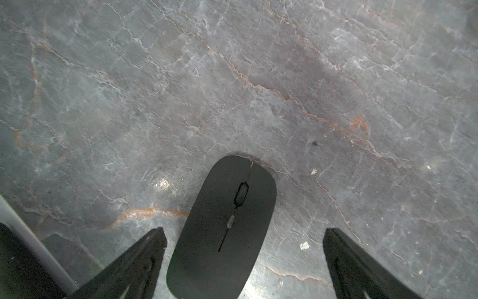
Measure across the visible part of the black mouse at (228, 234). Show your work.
Real span ≈ 5.6 cm
Edge pixels: (187, 218), (260, 248)
Span in pixels = √((260 − 187)² + (248 − 218)²) = 79 px
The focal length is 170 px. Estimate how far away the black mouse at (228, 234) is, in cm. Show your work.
Depth = focal length × real span ÷ span in pixels = 170 × 5.6 ÷ 79 = 12.1 cm
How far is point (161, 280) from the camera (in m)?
0.134
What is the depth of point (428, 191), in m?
0.151
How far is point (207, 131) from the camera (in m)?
0.142
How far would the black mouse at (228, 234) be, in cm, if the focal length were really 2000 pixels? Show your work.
Depth = focal length × real span ÷ span in pixels = 2000 × 5.6 ÷ 79 = 141.8 cm
